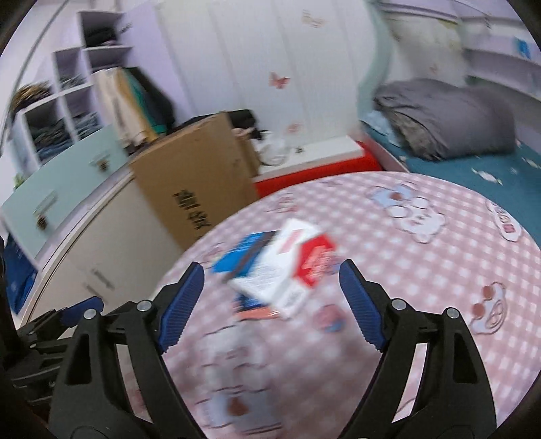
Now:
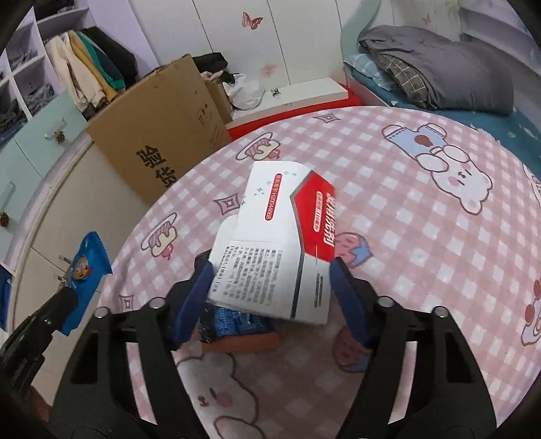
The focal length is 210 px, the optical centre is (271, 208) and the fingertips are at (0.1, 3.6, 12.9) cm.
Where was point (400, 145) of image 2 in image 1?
[376, 200]
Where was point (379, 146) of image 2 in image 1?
[362, 203]
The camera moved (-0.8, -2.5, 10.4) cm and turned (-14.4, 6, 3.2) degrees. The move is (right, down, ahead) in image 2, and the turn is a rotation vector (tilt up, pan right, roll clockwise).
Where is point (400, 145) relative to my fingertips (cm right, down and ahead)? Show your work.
Match in image 1: (376, 200)
Lens distortion: too large to triangulate
Estimated depth ≈ 17.3 cm
Right of the camera ≈ 12.8 cm
Down from the camera ≈ -6.2 cm
From the fingertips = (right, down, depth) - fingertips = (12.8, -6.2, 17.3) - (0.1, 3.6, 12.9) = (12.7, -9.8, 4.4) cm
Between the fingers? no
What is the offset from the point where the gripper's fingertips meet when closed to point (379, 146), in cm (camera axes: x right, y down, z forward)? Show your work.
Match in image 1: (362, 203)
Lens distortion: too large to triangulate
Estimated depth ≈ 17.9 cm
Right of the camera ≈ 10.6 cm
Down from the camera ≈ -6.0 cm
From the fingertips = (right, down, depth) - fingertips = (10.6, -6.0, 17.9) - (0.1, 3.6, 12.9) = (10.5, -9.6, 5.0) cm
Between the fingers? no
